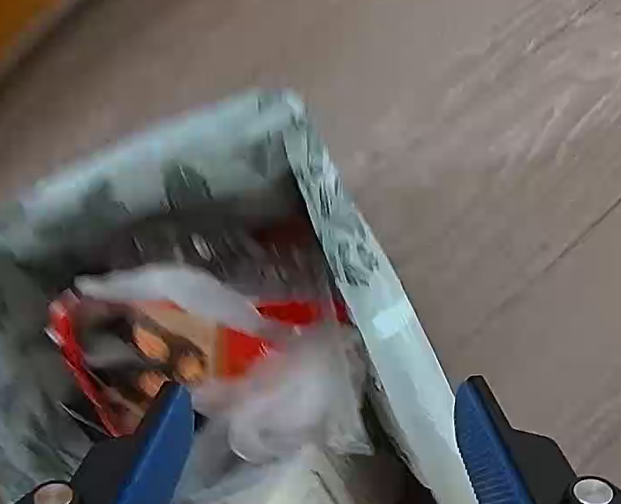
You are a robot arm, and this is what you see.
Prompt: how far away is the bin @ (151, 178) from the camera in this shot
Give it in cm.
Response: 24.5

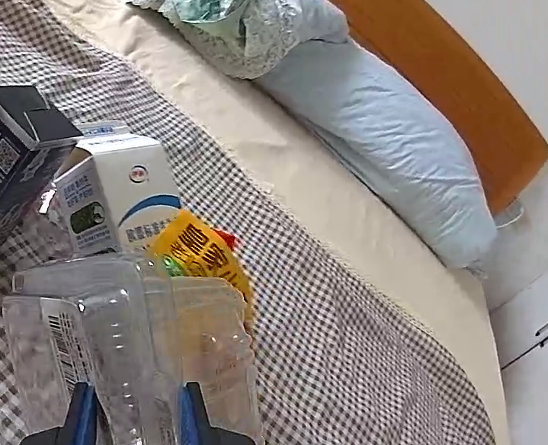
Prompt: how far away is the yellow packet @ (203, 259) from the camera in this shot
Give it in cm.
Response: 32.7

